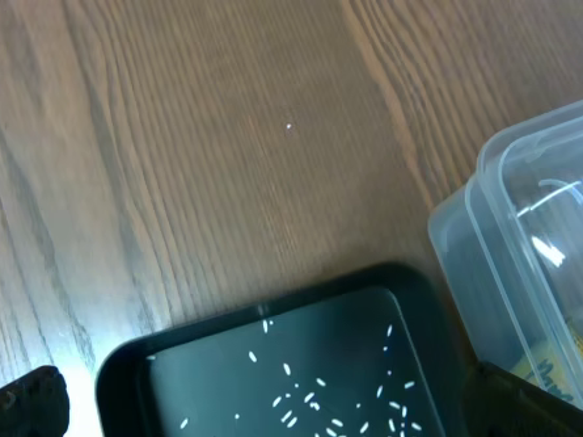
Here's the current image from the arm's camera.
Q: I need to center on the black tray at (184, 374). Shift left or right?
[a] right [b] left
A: [b] left
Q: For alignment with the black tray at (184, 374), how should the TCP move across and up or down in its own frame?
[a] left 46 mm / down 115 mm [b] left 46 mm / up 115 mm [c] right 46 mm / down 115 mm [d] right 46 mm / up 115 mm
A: [a] left 46 mm / down 115 mm
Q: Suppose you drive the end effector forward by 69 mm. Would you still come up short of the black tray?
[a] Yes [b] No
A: [a] Yes
